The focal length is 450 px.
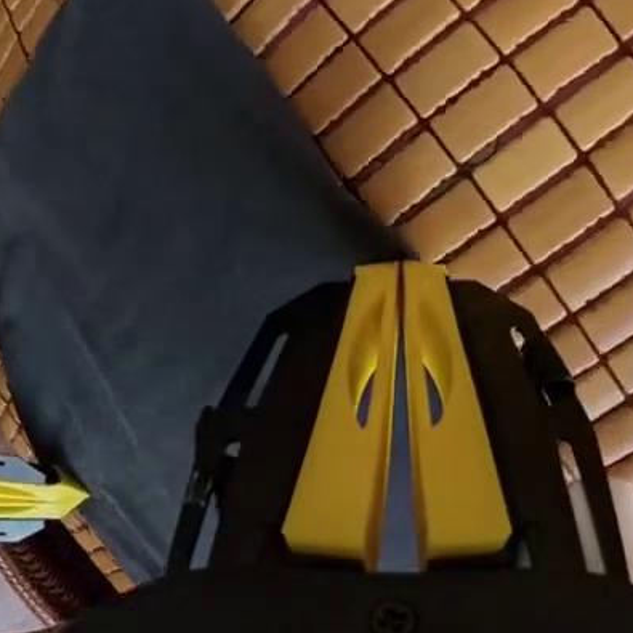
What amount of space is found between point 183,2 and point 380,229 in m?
0.159

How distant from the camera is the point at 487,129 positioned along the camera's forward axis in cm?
15.5

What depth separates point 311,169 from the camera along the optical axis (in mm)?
187

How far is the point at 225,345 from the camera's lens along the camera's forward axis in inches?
8.98

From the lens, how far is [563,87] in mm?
138

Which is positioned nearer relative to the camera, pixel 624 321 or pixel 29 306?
pixel 624 321

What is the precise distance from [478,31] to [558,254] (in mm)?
95

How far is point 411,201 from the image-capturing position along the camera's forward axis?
0.175m

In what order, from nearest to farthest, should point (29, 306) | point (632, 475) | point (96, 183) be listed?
1. point (632, 475)
2. point (96, 183)
3. point (29, 306)

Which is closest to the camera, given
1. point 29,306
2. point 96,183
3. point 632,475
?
point 632,475

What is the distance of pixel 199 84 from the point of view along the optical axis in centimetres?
20.0

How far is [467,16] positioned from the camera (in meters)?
0.145

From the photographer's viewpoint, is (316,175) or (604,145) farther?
(316,175)

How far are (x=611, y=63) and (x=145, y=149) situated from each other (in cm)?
22.4

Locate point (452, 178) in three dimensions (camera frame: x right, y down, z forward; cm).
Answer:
(5.3, -5.4, 16.6)

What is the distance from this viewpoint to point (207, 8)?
189mm

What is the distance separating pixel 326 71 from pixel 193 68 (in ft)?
0.239

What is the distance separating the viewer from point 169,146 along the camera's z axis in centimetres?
21.4

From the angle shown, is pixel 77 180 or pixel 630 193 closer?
pixel 630 193

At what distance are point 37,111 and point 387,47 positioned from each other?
0.769 feet

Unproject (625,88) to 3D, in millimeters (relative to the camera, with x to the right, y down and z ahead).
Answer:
(116, -85, 128)

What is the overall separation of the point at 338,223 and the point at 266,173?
0.136 feet

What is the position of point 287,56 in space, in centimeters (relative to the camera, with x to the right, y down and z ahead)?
(-1.6, -11.5, 18.1)
